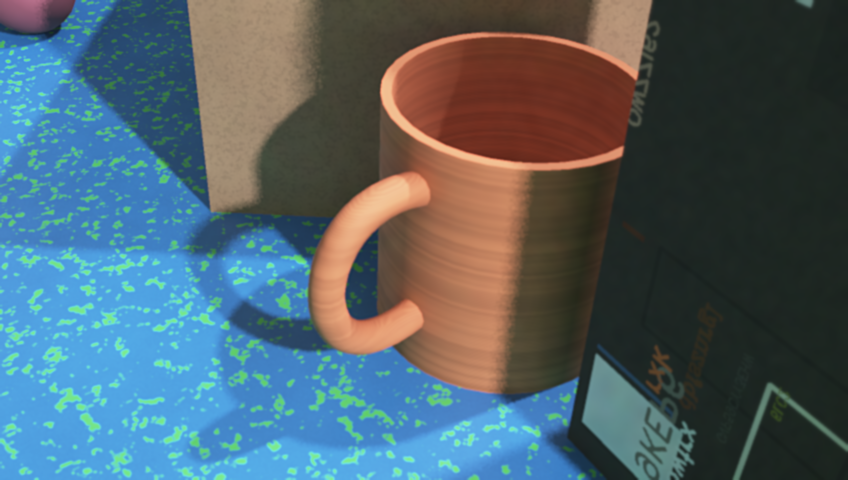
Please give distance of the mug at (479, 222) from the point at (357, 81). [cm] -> 9.3cm
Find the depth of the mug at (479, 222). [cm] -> 25.8cm
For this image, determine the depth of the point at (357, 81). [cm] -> 32.8cm
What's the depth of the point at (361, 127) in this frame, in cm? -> 33.9cm
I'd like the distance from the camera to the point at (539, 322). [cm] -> 27.8cm
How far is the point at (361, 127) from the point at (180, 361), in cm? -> 10.1cm
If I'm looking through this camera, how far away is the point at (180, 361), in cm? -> 30.0cm
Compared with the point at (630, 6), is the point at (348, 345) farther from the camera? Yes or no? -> no
